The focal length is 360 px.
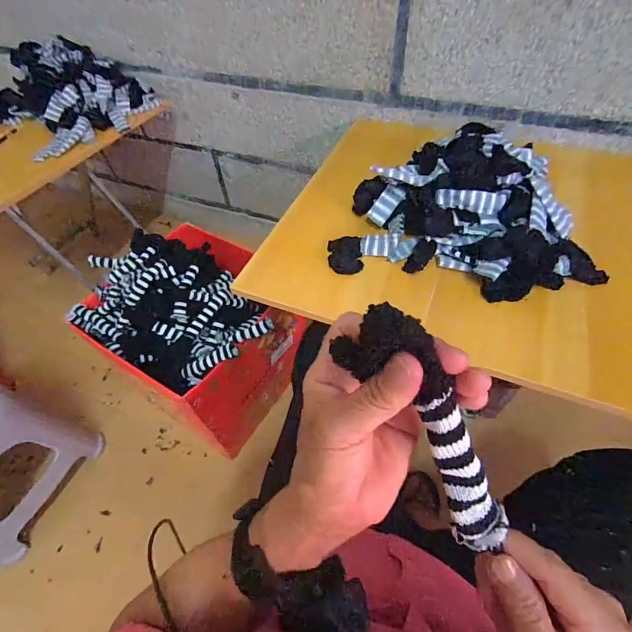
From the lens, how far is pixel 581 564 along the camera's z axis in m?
0.515

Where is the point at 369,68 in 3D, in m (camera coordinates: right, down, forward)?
(0.126, -0.583, 0.854)

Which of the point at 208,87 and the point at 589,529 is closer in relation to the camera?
the point at 589,529

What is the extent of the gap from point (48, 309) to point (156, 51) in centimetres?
97.7

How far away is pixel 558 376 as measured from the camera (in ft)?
1.468

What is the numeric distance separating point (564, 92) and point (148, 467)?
50.88 inches

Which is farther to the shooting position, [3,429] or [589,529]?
[3,429]

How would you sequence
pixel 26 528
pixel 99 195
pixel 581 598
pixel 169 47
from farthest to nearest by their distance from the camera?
pixel 99 195
pixel 169 47
pixel 26 528
pixel 581 598

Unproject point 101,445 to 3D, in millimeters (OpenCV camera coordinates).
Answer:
(-578, 349, 975)

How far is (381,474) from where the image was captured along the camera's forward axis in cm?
20.5

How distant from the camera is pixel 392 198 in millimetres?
621

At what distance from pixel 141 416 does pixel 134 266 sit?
48.4 centimetres

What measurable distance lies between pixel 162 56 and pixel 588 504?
1433 millimetres

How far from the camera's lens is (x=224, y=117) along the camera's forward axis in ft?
3.688

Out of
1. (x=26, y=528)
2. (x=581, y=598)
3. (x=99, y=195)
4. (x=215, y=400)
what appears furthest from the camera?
(x=99, y=195)

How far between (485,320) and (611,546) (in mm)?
344

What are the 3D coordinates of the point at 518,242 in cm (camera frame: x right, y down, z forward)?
(30.1, -11.0, 54.0)

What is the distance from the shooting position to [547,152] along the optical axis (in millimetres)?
767

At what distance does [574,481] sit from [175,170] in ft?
5.071

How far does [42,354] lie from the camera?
52.80 inches

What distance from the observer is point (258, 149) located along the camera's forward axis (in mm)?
1161

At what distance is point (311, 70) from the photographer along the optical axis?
907 mm

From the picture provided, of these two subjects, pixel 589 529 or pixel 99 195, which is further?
pixel 99 195
